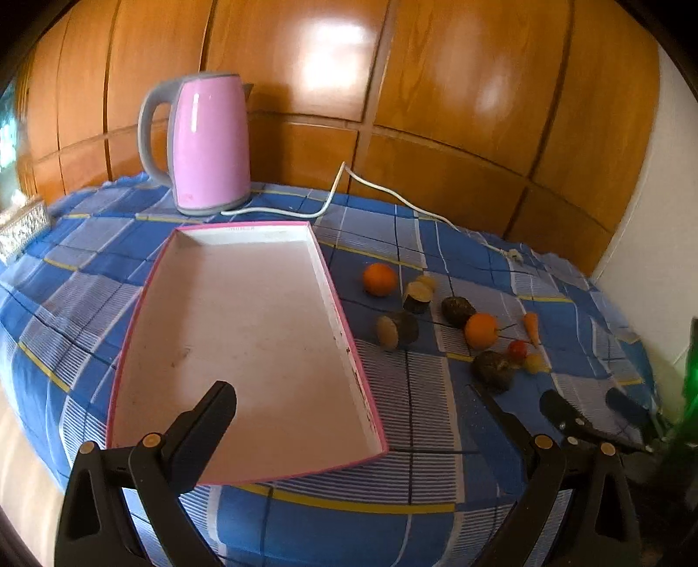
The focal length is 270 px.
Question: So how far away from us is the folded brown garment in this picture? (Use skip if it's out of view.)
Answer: skip

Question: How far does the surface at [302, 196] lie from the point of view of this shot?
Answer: 481 millimetres.

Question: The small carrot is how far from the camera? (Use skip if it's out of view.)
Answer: 315 millimetres.

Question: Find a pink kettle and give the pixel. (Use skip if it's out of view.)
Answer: [210, 144]

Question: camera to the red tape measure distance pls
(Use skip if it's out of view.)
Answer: skip

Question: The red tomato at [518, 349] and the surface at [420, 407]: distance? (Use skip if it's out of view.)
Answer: 152 millimetres.

